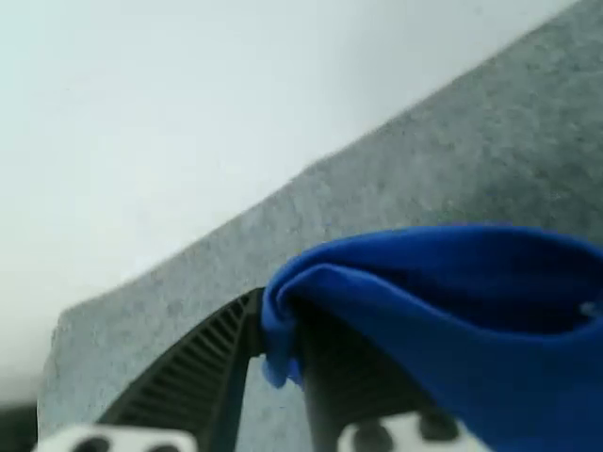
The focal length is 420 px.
* **pixel 74,255 camera depth:** 42.0 centimeters
* **pixel 24,336 z distance from camera:** 51.2 centimeters
* **more distant: pixel 19,349 or pixel 340,384:** Pixel 19,349
* **pixel 19,349 ↔ pixel 340,384 distance:** 58.2 centimeters
* **proximity winner pixel 119,242 vs pixel 320,387:** Pixel 320,387
* **range to pixel 122,64:** 28.6 centimeters
* **true distance pixel 119,242 to pixel 122,64:** 19.0 centimeters
* **Euclidean distance pixel 320,387 to pixel 74,255:** 39.8 centimeters
